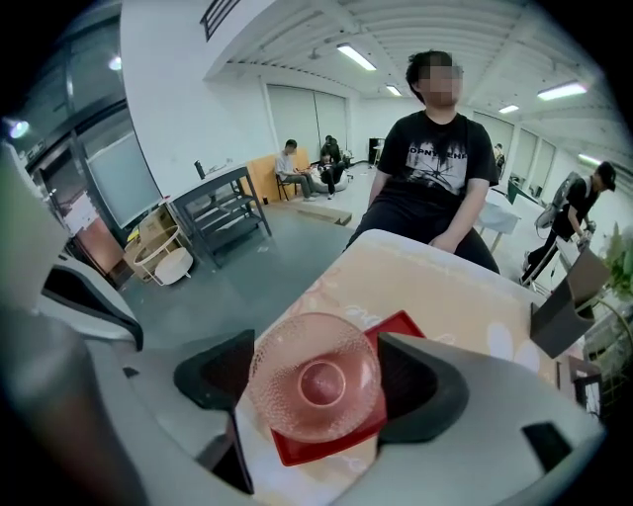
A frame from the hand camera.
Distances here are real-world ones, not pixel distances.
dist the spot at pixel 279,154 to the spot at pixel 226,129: 0.97 m
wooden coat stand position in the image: No wooden coat stand in this image
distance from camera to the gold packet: Not in the image
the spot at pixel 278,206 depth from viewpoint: 2.32 m
